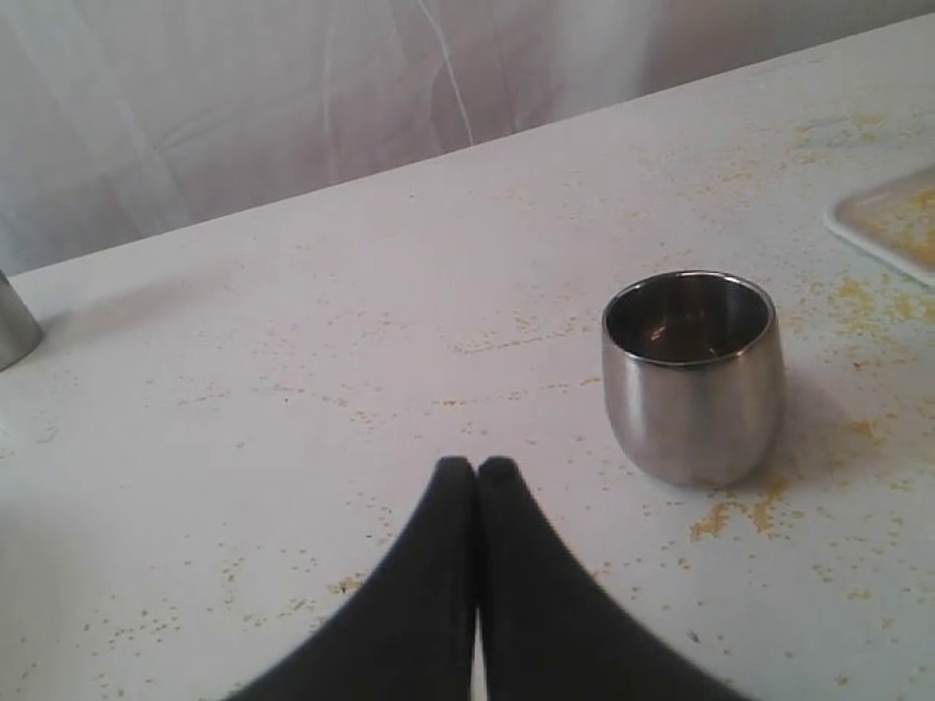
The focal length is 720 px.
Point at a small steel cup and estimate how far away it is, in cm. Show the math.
Location: (669, 327)
Edges: (693, 272), (693, 485)
Apparent span = 485 - 272 = 213 px
Physical span ≈ 9.1 cm
Distance = focal length · physical span / apparent span = 720 · 9.1 / 213 = 30.8 cm
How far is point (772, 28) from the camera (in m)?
0.759
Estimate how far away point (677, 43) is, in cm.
75.7
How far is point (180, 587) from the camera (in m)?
0.339
